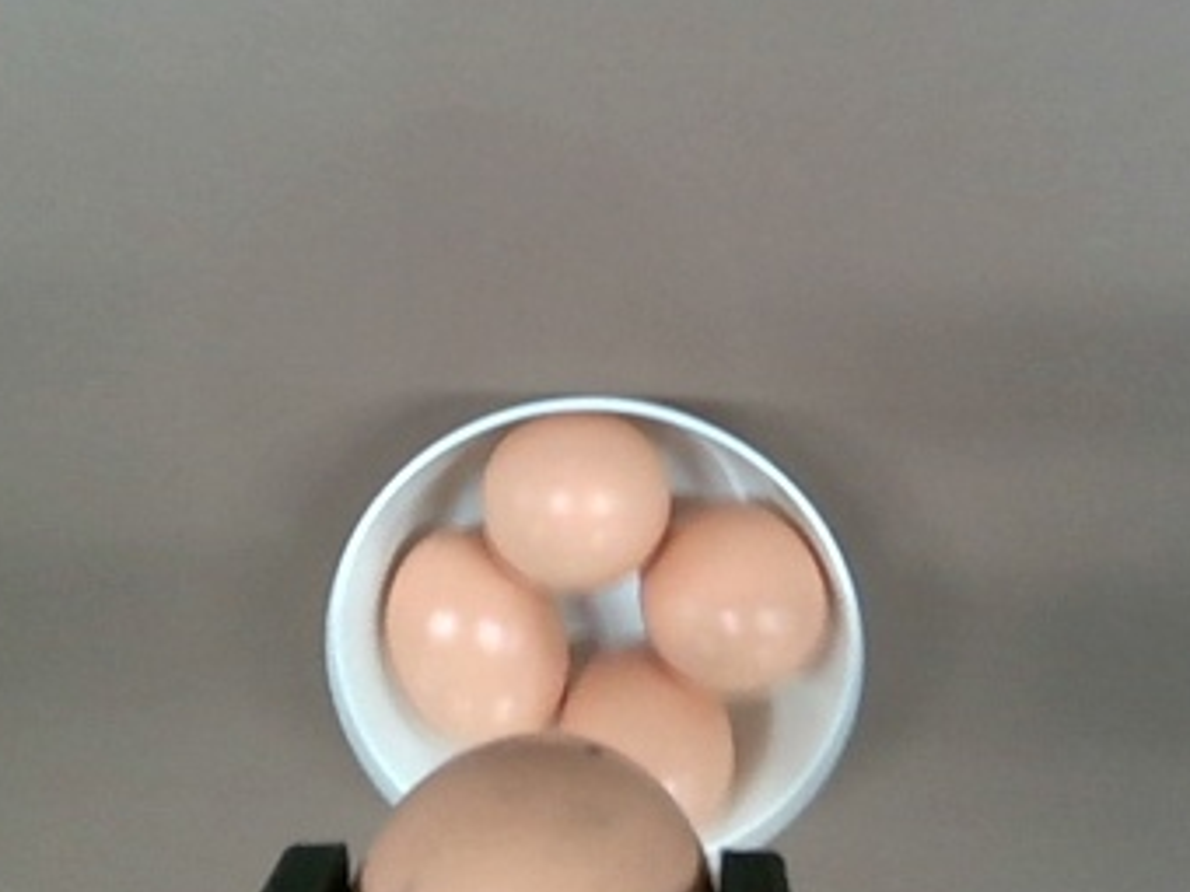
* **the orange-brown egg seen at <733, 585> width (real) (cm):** 4.0
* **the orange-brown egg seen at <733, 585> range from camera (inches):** 11.7
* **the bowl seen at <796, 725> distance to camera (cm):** 31.8
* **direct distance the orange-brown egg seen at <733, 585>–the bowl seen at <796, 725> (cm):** 4.4
